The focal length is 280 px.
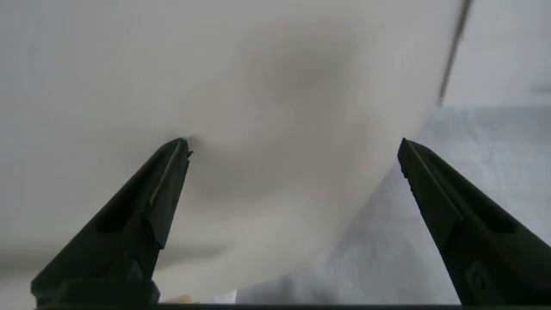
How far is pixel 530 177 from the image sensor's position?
553 millimetres

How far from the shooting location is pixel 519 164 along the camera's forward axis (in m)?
0.565

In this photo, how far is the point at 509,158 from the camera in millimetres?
575

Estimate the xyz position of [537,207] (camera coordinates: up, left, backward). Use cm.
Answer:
(-10.1, -50.6, -53.7)

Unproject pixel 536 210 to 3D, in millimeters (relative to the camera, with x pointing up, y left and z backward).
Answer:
(-108, -504, -536)

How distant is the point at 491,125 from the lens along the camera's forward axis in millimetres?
605

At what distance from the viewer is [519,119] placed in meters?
0.585

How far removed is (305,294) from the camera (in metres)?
0.652

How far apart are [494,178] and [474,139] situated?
0.092m

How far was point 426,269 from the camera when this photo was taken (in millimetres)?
575

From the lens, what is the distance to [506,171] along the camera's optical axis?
0.572m

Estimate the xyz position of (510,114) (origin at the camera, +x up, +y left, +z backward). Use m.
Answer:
(0.084, -0.502, -0.594)

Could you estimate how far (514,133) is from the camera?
58.3 cm
